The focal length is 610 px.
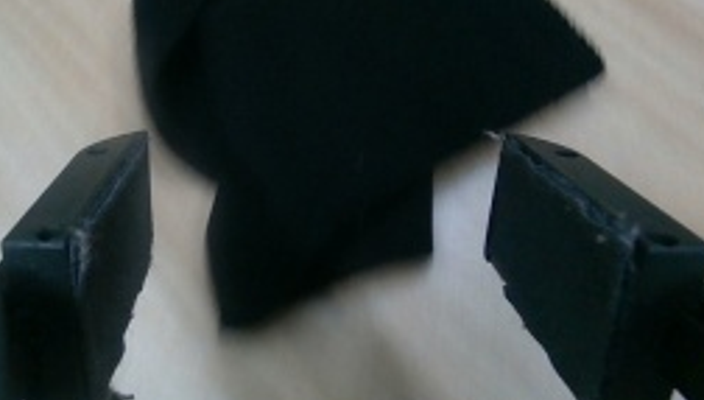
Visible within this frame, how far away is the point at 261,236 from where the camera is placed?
5.85 inches

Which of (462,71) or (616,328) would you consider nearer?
(616,328)

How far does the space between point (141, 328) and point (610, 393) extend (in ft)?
0.363

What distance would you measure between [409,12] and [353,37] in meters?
0.020

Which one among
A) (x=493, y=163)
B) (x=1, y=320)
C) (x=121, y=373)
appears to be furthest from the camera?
(x=493, y=163)

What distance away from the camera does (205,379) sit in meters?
0.149

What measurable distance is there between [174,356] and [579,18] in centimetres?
15.4

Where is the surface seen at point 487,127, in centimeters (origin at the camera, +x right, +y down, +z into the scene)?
(3.6, -2.0, 17.2)

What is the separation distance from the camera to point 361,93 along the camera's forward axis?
0.166 meters

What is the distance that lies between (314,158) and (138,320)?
0.061m

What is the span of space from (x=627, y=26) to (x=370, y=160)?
96 mm

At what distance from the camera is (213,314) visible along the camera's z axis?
0.154 metres

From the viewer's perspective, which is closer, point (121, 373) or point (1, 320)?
point (1, 320)

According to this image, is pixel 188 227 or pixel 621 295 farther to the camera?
pixel 188 227

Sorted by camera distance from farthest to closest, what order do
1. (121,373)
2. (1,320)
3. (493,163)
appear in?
(493,163) > (121,373) > (1,320)

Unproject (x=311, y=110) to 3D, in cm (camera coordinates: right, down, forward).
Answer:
(-1.1, -2.4, 16.1)

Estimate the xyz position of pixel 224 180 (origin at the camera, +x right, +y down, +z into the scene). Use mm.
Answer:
(-33, -5, 153)

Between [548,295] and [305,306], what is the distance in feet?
0.252

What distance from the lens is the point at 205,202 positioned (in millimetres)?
164

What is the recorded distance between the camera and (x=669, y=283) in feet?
0.246

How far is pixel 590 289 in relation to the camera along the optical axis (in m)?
0.082

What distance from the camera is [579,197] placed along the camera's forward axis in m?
0.085

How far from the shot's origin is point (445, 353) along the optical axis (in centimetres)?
15.5
